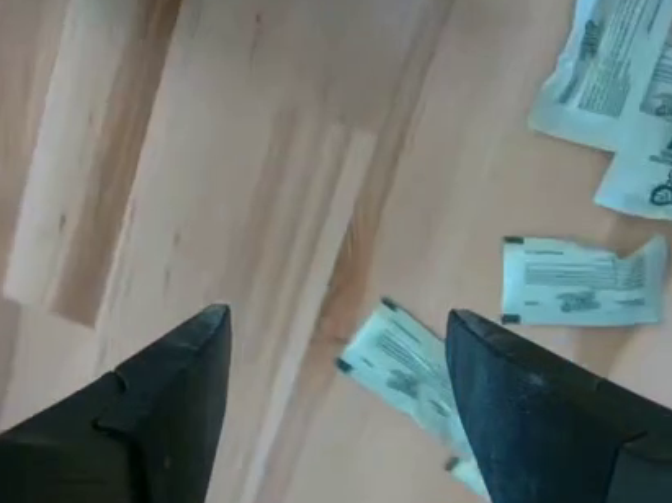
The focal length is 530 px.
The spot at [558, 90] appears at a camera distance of 19.9 centimetres.
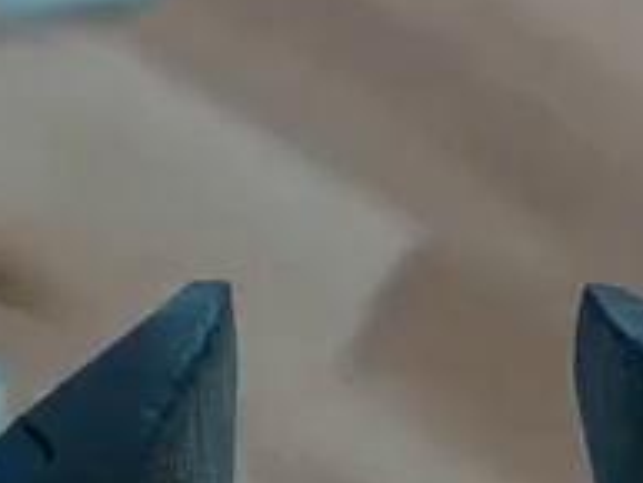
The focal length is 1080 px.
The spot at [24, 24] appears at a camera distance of 20.5 centimetres.
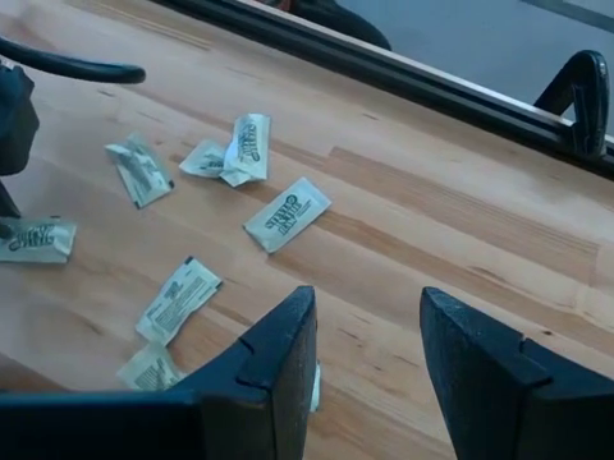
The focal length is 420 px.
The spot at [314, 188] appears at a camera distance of 33.7 centimetres.
